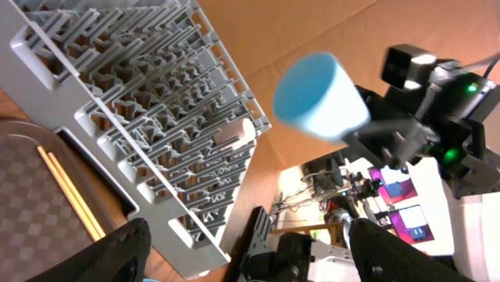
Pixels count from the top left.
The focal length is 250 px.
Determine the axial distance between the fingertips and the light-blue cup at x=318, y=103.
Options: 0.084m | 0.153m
0.153m
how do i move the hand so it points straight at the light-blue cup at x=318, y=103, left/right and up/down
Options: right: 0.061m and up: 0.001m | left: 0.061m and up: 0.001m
right: 0.061m and up: 0.001m
